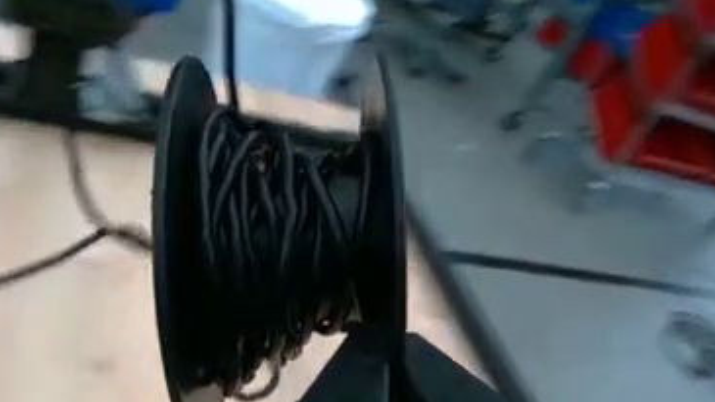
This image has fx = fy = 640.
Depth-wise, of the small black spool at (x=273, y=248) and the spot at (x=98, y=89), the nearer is the small black spool at (x=273, y=248).
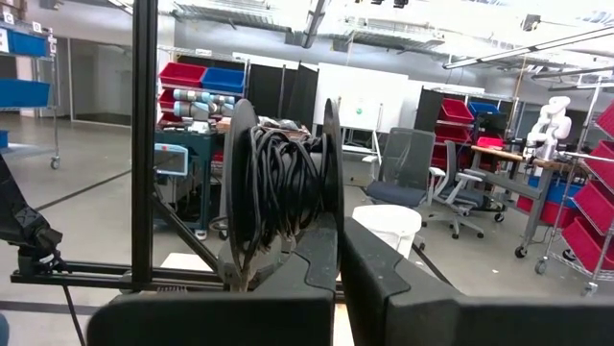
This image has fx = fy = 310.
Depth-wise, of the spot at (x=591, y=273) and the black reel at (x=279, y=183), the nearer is the black reel at (x=279, y=183).
